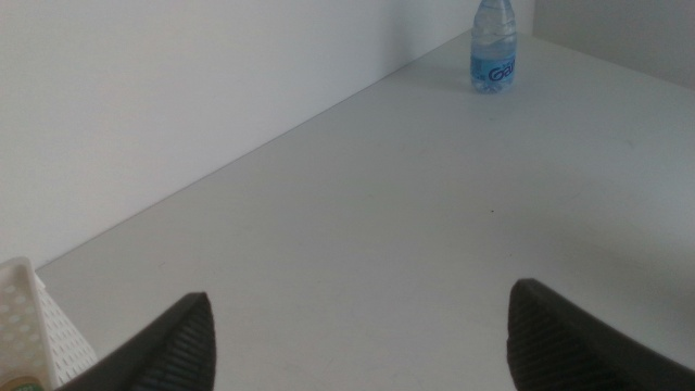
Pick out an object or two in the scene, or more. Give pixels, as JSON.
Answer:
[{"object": "water bottle", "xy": [494, 49]}]

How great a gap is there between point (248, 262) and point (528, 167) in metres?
0.367

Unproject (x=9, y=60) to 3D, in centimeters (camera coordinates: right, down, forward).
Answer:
(-34.9, -13.9, 50.8)

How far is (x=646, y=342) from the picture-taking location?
44.0 centimetres

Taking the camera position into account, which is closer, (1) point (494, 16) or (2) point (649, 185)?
(2) point (649, 185)

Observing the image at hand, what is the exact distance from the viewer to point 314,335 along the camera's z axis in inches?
19.84

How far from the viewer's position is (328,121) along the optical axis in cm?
77.5

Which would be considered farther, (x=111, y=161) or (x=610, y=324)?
(x=111, y=161)

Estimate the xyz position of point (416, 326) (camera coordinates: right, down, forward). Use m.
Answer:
(0.069, 0.131, 0.491)

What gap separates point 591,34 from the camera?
38.39 inches

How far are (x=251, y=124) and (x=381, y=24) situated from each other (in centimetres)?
26.8

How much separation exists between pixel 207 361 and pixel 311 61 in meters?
0.678

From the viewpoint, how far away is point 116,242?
2.155ft

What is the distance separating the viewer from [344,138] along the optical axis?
0.733 metres

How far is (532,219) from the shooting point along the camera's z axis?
56.1cm

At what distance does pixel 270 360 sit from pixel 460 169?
0.333 m

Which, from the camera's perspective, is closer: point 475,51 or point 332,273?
point 332,273

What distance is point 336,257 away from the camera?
1.875 feet
